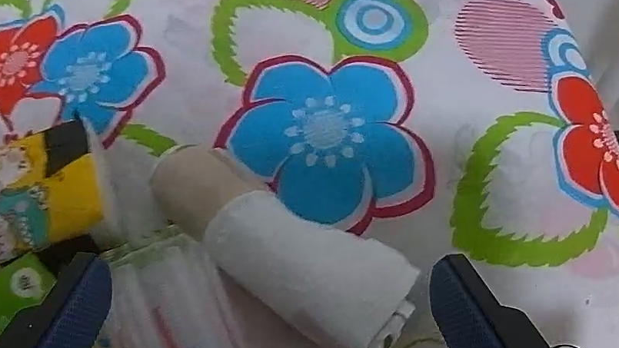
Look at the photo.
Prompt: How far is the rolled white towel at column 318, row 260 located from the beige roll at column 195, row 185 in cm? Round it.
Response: roughly 5cm

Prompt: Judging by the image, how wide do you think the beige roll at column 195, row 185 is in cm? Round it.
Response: roughly 3cm

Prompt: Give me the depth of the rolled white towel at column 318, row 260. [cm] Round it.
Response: roughly 13cm

